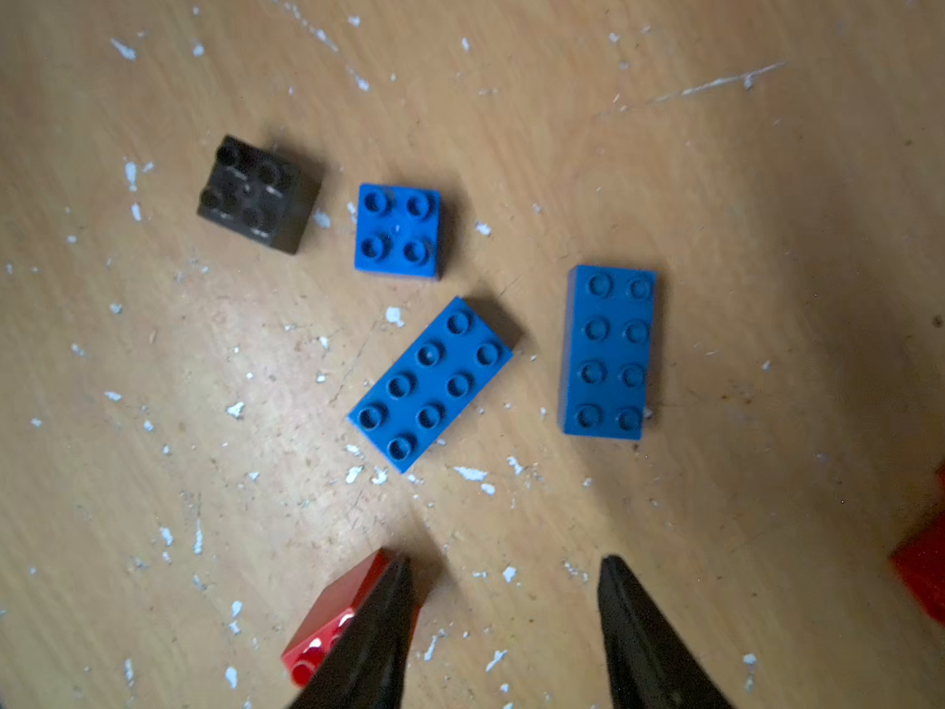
Work out where to send the fingers, relative to themselves, to reach the straight oblong blue brick @ 608,352. In cm, please. right: 4.4 centimeters / up: 1.3 centimeters / forward: 8.3 centimeters
How far must the end effector move forward until its tips are level with the square black brick @ 256,192 (cm)? ~10.4 centimeters
how far do I still have to push forward to be even with the slanted oblong blue brick @ 431,382
In cm, please. ~7.7 centimeters
What's the along-axis gap between the gripper tips and the tall red-orange brick @ 322,626 (cm)? ~2.7 centimeters
how far forward must the claw go to be level with the square blue brick @ 398,230
In cm, please. ~9.9 centimeters
Which way must you shift to be aligned with the tall red-orange brick @ 322,626: left or right? left
Lateral offset, tool tip to the square blue brick @ 398,230 (cm)? left: 3.8 centimeters
